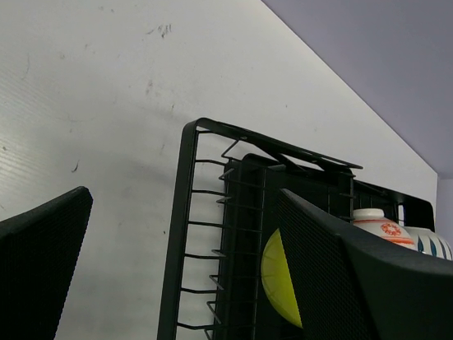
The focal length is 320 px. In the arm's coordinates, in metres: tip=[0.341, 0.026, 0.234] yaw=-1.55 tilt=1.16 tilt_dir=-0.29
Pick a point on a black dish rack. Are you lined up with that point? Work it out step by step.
Black dish rack: at (243, 323)
Going straight down, the gripper lands at: (65, 205)
Gap right in the picture ≈ 0.202 m
Gap up in the picture ≈ -0.136 m
Picture right, in the arm's axes = (cos(yaw), sin(yaw)) = (cos(-1.55), sin(-1.55)) = (0.021, -1.000)
Picture up, in the arm's axes = (-sin(yaw), cos(yaw)) = (1.000, 0.021)
Move = gap right * picture right + gap up * picture up = 0.202 * (0.021, -1.000) + (-0.136) * (1.000, 0.021) = (-0.132, -0.205) m
Goal = tip + move = (0.341, 0.026) + (-0.132, -0.205) = (0.209, -0.179) m
Length of the move = sqrt((-0.132)^2 + (-0.205)^2) = 0.244 m
Lined up (within 0.02 m)? 0.244 >= 0.02, so no
